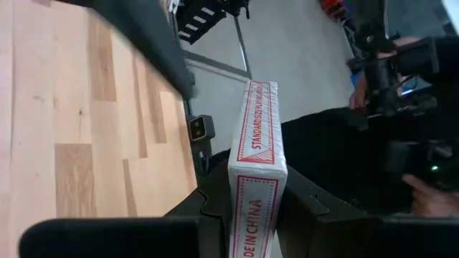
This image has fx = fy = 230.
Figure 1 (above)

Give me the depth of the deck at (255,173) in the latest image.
0.074 metres
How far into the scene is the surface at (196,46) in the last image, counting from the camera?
1.947 metres
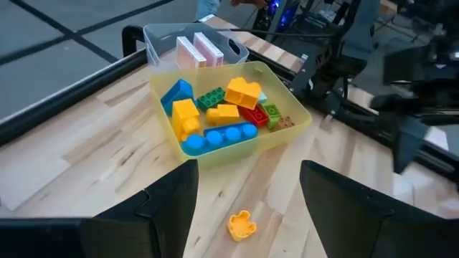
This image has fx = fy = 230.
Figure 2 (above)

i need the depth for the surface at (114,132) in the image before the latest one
0.382 metres
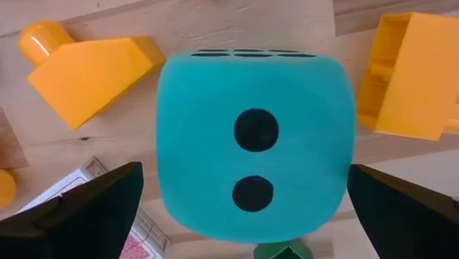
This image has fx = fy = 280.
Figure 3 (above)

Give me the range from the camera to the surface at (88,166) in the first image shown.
0.339 metres
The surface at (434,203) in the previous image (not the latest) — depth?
0.457 metres
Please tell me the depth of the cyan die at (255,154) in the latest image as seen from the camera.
0.110 metres
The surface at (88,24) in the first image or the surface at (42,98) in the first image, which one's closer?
the surface at (42,98) in the first image
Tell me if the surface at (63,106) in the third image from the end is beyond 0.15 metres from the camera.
yep
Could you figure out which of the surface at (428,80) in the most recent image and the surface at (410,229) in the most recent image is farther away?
the surface at (428,80) in the most recent image
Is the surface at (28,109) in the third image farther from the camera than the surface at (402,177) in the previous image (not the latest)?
nope
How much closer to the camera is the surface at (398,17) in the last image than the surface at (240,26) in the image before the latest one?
2.434 metres
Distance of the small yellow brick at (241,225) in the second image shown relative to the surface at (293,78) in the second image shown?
0.407 metres
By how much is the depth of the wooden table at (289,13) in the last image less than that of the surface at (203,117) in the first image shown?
0.297 metres
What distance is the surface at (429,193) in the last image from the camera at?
0.080 metres
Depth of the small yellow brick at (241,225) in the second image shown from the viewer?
0.331 metres
